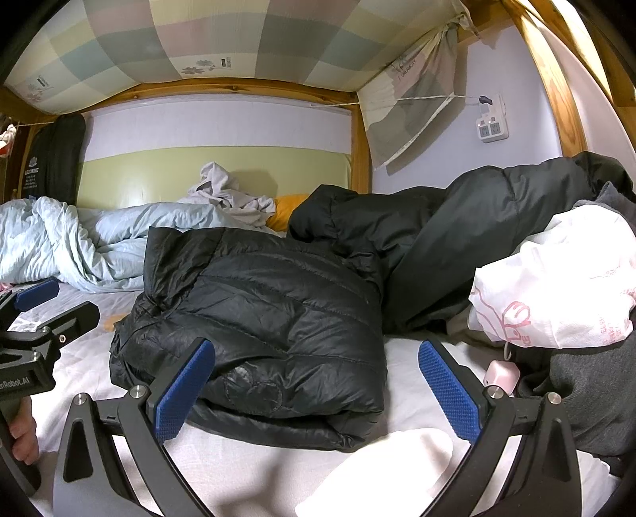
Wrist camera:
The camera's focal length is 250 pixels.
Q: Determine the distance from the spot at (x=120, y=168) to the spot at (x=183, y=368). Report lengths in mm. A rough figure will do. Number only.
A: 1239
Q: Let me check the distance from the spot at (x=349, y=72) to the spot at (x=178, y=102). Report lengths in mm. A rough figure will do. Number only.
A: 806
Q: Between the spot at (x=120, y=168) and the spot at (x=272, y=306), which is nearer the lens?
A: spot at (x=272, y=306)
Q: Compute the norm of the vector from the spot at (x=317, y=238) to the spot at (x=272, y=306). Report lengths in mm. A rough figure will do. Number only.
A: 189
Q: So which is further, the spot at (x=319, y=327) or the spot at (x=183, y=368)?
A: spot at (x=319, y=327)
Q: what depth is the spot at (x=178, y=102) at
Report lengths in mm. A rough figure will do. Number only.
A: 834
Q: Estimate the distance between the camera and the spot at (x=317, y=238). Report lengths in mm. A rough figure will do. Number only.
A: 365
